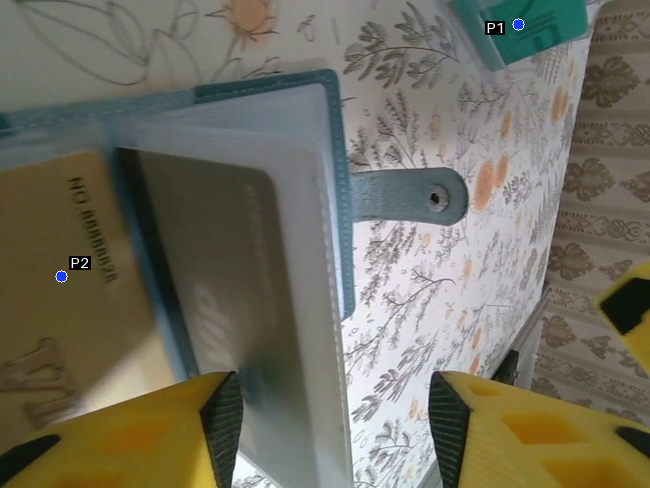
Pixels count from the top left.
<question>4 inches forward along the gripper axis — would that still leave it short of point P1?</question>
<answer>Yes.</answer>
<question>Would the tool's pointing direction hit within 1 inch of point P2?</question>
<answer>No.</answer>
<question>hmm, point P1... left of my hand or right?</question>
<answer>Right.</answer>
